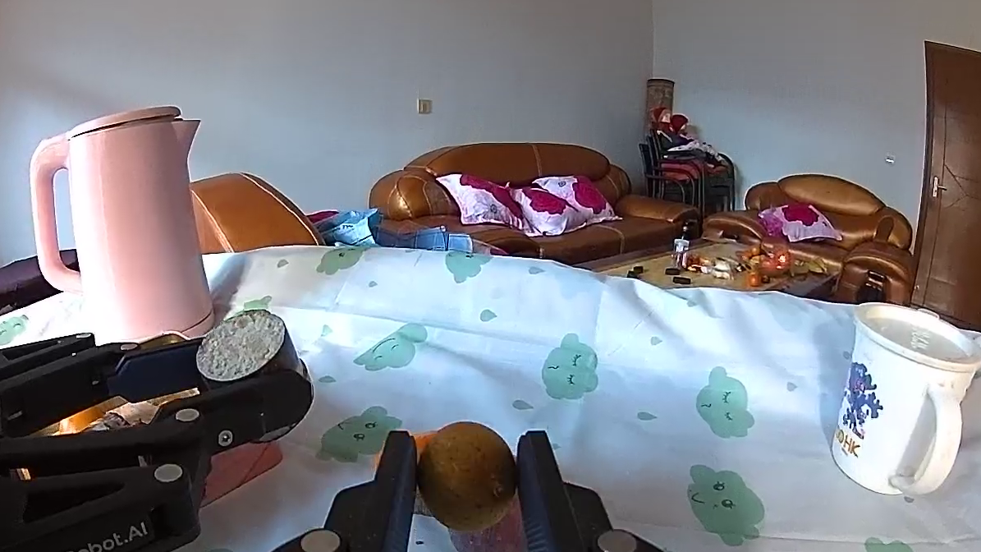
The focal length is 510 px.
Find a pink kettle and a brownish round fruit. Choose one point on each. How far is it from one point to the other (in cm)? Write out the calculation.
Pink kettle: at (139, 274), depth ≈ 39.5 cm
Brownish round fruit: at (467, 467), depth ≈ 11.5 cm
Offset in the image plane ≈ 30.9 cm
Depth offset = 39.5 − 11.5 = 28.0 cm
Total distance = √(offset in the image plane² + depth offset²) = √(30.9² + 28.0²) = 41.7 cm
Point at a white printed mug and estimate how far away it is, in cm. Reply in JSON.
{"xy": [877, 411], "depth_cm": 21.3}
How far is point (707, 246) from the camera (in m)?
2.155
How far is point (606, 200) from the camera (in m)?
3.161
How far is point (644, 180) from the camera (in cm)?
415.8
